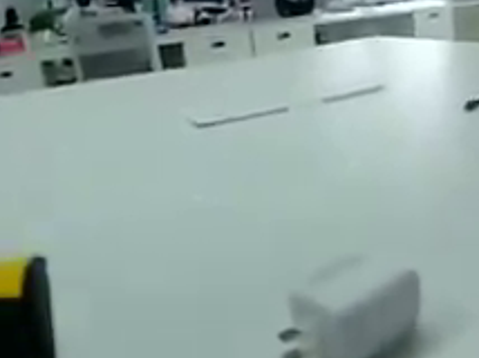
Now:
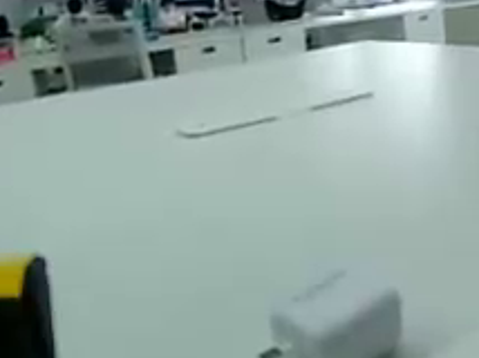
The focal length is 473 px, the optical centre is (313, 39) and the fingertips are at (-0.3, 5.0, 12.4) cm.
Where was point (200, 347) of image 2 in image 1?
[213, 331]
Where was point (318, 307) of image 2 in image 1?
[337, 287]
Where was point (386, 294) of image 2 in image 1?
[405, 274]
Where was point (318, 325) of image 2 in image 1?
[339, 303]
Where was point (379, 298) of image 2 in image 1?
[398, 278]
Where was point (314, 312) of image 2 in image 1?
[333, 291]
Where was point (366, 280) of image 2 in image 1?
[383, 263]
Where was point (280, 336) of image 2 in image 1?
[299, 316]
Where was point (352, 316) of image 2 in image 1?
[373, 294]
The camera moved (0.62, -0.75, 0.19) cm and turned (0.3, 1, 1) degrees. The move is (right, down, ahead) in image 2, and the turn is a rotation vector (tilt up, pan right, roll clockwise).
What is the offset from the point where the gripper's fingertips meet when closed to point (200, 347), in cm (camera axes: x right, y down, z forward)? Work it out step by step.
In image 1: (213, 331)
Lens distortion: too large to triangulate
Depth ≈ 19.1 cm
Right of the camera ≈ -5.6 cm
Down from the camera ≈ 15.1 cm
From the fingertips = (right, down, depth) - fingertips = (-5.6, 15.1, 19.1) - (-0.3, 5.0, 12.4) = (-5.3, 10.1, 6.7) cm
Between the fingers? no
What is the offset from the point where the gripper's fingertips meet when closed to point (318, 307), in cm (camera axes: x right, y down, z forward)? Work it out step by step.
In image 1: (337, 287)
Lens distortion: too large to triangulate
Depth ≈ 16.5 cm
Right of the camera ≈ 0.2 cm
Down from the camera ≈ 10.6 cm
From the fingertips = (right, down, depth) - fingertips = (0.2, 10.6, 16.5) - (-0.3, 5.0, 12.4) = (0.5, 5.6, 4.1) cm
Between the fingers? no
